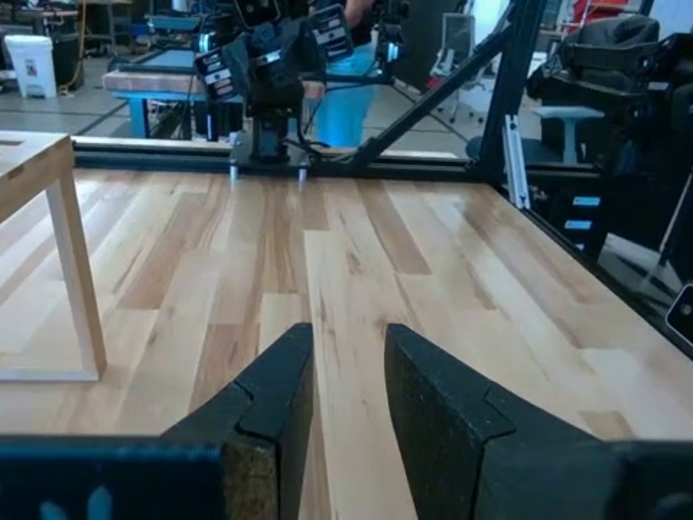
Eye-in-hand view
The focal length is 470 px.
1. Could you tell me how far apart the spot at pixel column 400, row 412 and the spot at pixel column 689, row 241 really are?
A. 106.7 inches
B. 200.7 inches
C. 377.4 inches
A.
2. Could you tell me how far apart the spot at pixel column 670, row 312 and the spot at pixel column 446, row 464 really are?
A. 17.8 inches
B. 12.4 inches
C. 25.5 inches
A.
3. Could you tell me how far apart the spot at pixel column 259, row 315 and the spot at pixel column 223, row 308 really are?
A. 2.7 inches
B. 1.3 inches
B.
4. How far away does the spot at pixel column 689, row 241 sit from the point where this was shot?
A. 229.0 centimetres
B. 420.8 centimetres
A.
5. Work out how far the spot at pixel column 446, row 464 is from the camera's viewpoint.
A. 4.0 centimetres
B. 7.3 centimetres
B.
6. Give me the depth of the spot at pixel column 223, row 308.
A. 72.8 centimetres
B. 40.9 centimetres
B.
